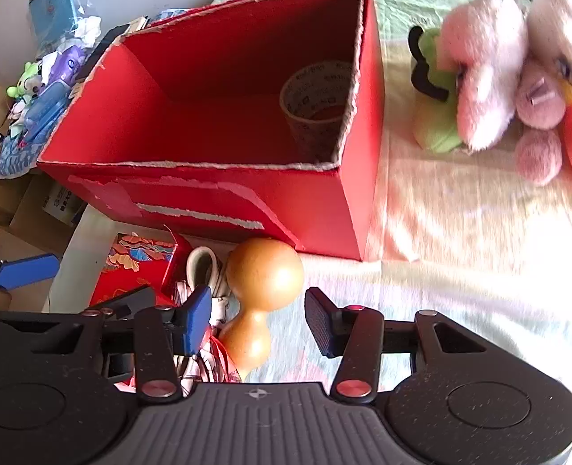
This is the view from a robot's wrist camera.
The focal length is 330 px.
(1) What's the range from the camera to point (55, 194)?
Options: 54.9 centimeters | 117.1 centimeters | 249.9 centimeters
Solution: 117.1 centimeters
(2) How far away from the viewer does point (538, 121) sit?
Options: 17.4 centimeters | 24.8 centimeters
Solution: 17.4 centimeters
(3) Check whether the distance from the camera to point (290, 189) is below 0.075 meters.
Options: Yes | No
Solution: No
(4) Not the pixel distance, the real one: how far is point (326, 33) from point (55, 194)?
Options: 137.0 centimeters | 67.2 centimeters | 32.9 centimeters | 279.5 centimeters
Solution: 137.0 centimeters
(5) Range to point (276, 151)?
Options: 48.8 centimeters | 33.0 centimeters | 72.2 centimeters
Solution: 33.0 centimeters
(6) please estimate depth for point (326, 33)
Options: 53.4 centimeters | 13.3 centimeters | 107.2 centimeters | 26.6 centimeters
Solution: 26.6 centimeters
